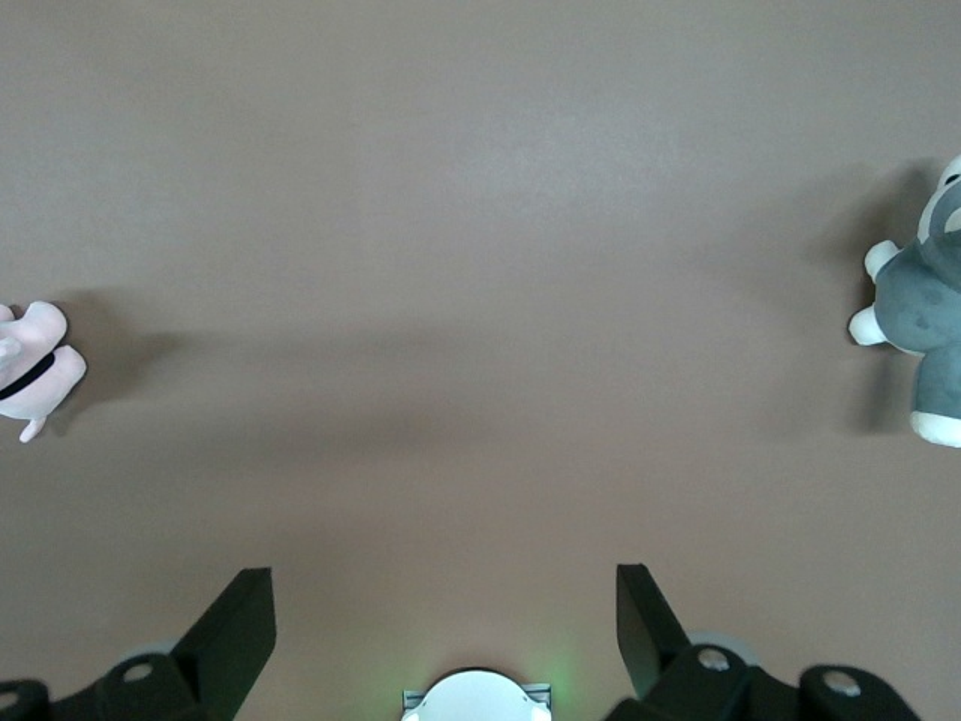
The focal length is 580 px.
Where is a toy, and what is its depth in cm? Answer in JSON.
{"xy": [41, 371], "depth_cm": 57.6}
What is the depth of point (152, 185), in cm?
59.0
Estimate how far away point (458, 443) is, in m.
0.659
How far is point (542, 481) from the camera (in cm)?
67.0
